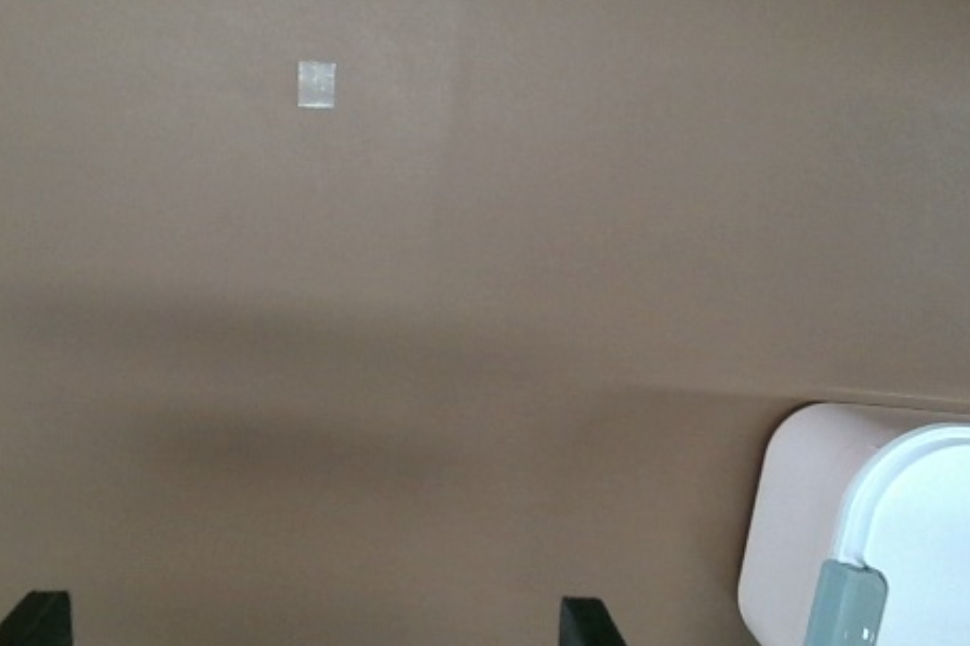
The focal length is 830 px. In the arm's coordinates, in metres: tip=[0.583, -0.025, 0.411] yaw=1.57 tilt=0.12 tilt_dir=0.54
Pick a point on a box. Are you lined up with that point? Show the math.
Box: at (875, 570)
Spot straight below the gripper: (316, 278)
Gap right in the picture ~ 0.318 m
Gap up in the picture ~ -0.160 m
Picture right, in the arm's axes = (cos(yaw), sin(yaw)) = (cos(1.57), sin(1.57)) = (0.001, 1.000)
Picture up, in the arm's axes = (-sin(yaw), cos(yaw)) = (-1.000, 0.001)
Move = gap right * picture right + gap up * picture up = 0.318 * (0.001, 1.000) + (-0.160) * (-1.000, 0.001) = (0.160, 0.318) m
Goal = tip + move = (0.583, -0.025) + (0.160, 0.318) = (0.743, 0.293) m
Distance to move = sqrt(0.160**2 + 0.318**2) = 0.356 m
Lined up (within 0.02 m)? 0.356 >= 0.02, so no
